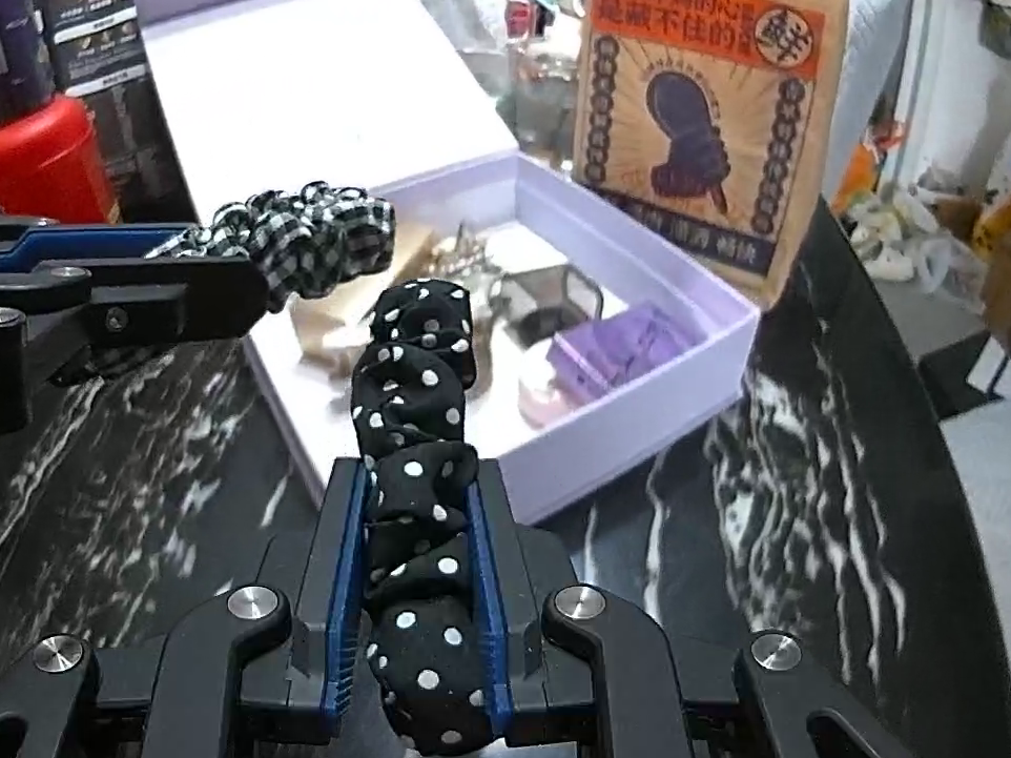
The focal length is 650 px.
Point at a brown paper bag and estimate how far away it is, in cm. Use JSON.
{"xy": [712, 45], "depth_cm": 30.8}
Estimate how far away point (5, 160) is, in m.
0.334
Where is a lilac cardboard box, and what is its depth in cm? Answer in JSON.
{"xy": [285, 88], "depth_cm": 43.0}
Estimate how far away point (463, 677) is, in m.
0.085
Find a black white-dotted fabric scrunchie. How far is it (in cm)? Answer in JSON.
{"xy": [414, 373], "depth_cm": 12.0}
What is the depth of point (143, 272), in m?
0.125
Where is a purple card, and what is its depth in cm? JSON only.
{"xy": [595, 359], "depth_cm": 29.0}
